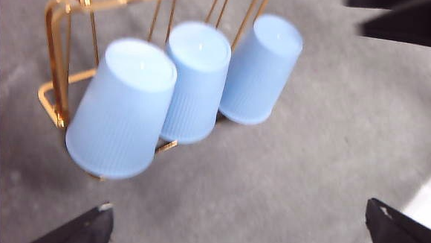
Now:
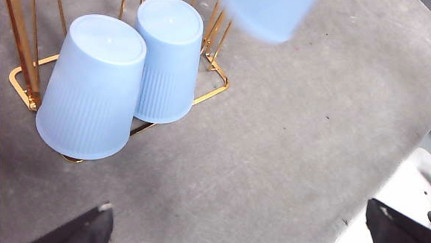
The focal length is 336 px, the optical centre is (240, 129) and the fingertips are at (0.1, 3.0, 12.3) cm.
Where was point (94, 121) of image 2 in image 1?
[122, 141]
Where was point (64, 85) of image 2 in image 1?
[95, 106]
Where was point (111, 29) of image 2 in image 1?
[143, 54]
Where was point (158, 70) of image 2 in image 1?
[184, 93]
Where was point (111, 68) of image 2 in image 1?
[142, 92]
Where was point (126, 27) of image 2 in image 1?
[158, 51]
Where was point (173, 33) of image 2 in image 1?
[203, 58]
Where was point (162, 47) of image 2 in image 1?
[191, 71]
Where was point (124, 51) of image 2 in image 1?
[155, 75]
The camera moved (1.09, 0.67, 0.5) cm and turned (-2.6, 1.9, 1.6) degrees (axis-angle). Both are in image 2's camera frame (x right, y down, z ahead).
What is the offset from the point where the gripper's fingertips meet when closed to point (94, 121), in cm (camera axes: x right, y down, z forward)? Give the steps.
Same point in image 1: (122, 141)
Lens distortion: small
Corrected for the turn = (122, 141) rotated by (2.6, -1.9, -1.6) degrees = (110, 129)
Shift in x = 110 − 94 = 16 px
Pixels from centre = 110 − 240 = -130 px
Depth = (focal length × move right − pixels from centre × move ahead) / shift = (336 × 1.09 − (-130) × 0.5) / 16 = (366.24 − (-65)) / 16 = 431.24 / 16 = 27.0 cm
Right of the camera = (x − centre x) × depth / focal length = (94 − 240) × 27.0 / 336 = -11.7 cm
Down from the camera = (y − centre y) × depth / focal length = (121 − 129) × 27.0 / 336 = -0.6 cm
Offset = (right, down, depth) − fingertips = (-11.7, -0.6, 27.0) − (0.1, 3.0, 12.3) = (-11.8, -3.6, 14.7) cm
Would closing now pinch that exact spot? no
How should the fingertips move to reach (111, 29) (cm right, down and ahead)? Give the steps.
Same point in image 1: (143, 54)
Lens distortion: small
Corrected for the turn = (143, 54) rotated by (2.6, -1.9, -1.6) degrees = (127, 40)
Shift in x = 127 − 111 = 16 px
Pixels from centre = 127 − 240 = -113 px
Depth = (focal length × move right − pixels from centre × move ahead) / shift = (336 × 1.09 − (-113) × 0.5) / 16 = (366.24 − (-56.5)) / 16 = 422.74 / 16 = 26.4 cm
Right of the camera = (x − centre x) × depth / focal length = (111 − 240) × 26.4 / 336 = -10.1 cm
Down from the camera = (y − centre y) × depth / focal length = (29 − 129) × 26.4 / 336 = -7.9 cm
Offset = (right, down, depth) − fingertips = (-10.1, -7.9, 26.4) − (0.1, 3.0, 12.3) = (-10.2, -10.9, 14.1) cm
Would closing now pinch that exact spot? no
